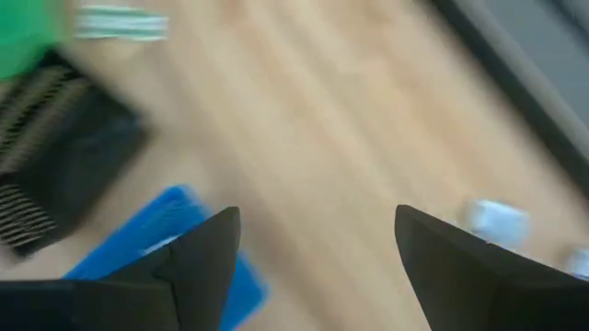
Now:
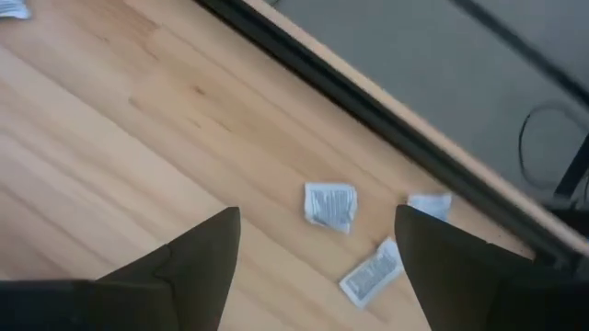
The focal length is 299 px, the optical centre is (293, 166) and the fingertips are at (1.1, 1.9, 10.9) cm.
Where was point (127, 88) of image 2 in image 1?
[348, 65]
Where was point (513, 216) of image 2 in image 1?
out of view
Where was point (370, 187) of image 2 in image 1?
[541, 222]
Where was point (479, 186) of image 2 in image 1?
out of view
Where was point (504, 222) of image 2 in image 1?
out of view
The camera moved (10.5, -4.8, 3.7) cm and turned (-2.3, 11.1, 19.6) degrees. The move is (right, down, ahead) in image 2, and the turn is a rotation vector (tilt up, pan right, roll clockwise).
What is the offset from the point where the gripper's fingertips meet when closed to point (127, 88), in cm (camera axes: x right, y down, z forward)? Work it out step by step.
Match in image 1: (348, 65)
Lens distortion: small
With the camera's turn undone = (348, 65) rotated by (2.3, -11.1, -19.6) degrees = (252, 49)
Shift in x = 252 - 127 = 125 px
Pixels from centre = 252 - 293 = -41 px
Depth = (focal length * move right - pixels from centre * move ahead) / shift = (299 * 10.5 - (-41) * 3.7) / 125 = (3139.5 - (-151.7)) / 125 = 3291.2 / 125 = 26.3 cm
Right of the camera ≈ -14.8 cm
Down from the camera ≈ -7.0 cm
Offset = (right, down, depth) - fingertips = (-14.8, -7.0, 26.3) - (1.1, 1.9, 10.9) = (-15.9, -8.9, 15.4) cm
Would the fingertips close on that exact spot? no
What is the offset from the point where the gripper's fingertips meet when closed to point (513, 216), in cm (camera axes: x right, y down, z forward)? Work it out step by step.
Match in image 1: out of view, so can't triangulate
Depth ≈ 27.5 cm
Right of the camera ≈ 20.5 cm
Down from the camera ≈ 4.6 cm
Offset = (right, down, depth) - fingertips = (20.5, 4.6, 27.5) - (1.1, 1.9, 10.9) = (19.4, 2.7, 16.6) cm
Would the fingertips close on that exact spot? no
